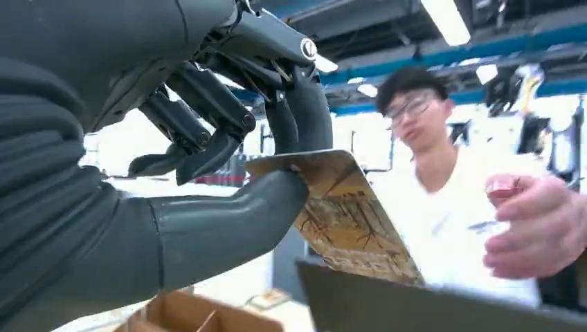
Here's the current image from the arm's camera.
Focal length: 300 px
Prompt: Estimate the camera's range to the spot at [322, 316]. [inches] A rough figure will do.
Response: ~10 in

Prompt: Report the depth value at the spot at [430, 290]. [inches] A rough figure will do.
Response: ~8 in

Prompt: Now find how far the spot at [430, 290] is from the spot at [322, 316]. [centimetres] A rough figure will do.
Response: ~10 cm

